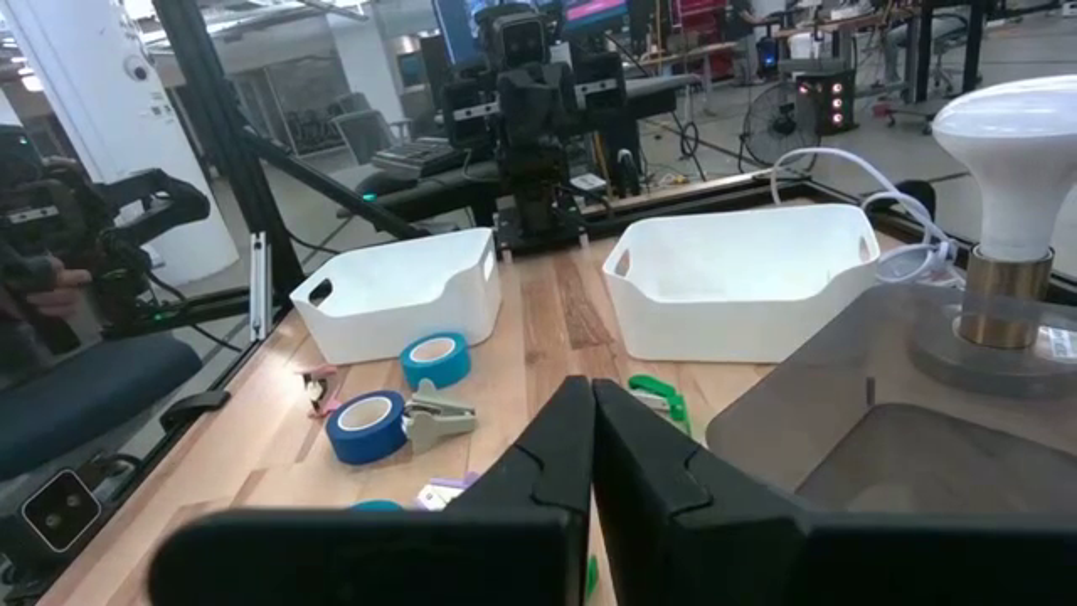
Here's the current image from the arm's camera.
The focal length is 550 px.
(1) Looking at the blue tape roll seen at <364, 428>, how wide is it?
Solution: 2.1 in
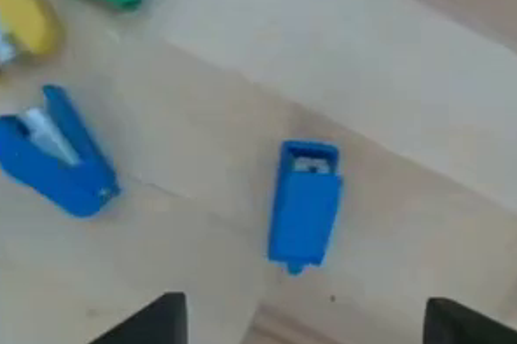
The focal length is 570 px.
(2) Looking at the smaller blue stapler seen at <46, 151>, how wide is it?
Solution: 0.9 in
